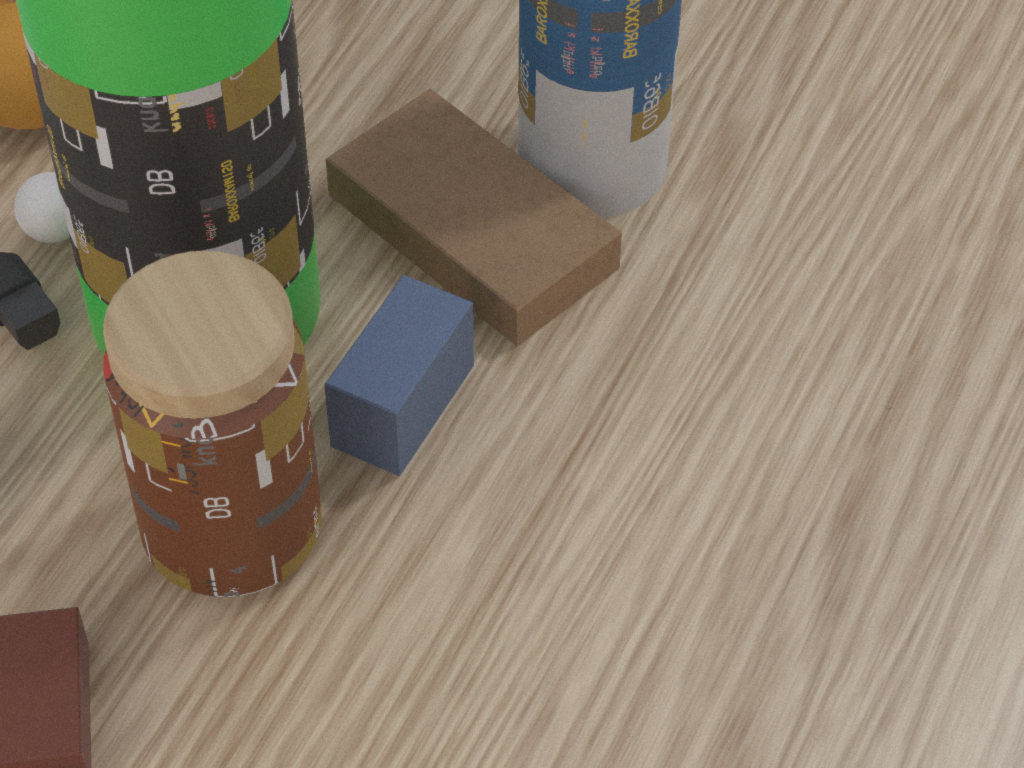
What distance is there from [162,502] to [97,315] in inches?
4.50

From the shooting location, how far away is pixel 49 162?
0.897 meters

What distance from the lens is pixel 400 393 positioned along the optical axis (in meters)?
0.779

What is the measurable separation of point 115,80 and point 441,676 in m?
0.225

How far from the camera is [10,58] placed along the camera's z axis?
0.865 m

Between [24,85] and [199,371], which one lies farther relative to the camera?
[24,85]

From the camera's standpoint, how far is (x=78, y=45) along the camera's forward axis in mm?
691

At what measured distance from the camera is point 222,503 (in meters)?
0.722

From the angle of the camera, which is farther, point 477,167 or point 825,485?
point 477,167

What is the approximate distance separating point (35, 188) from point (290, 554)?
19.2 cm

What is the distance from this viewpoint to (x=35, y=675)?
2.379 ft

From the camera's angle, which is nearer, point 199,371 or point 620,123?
point 199,371

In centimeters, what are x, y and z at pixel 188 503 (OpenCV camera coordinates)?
(-10.4, 3.9, 72.2)

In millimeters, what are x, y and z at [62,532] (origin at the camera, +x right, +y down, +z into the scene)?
(-158, 52, 789)

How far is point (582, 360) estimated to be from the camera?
83.7 cm

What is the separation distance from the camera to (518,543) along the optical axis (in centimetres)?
78.7

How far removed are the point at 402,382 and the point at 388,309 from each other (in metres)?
0.033
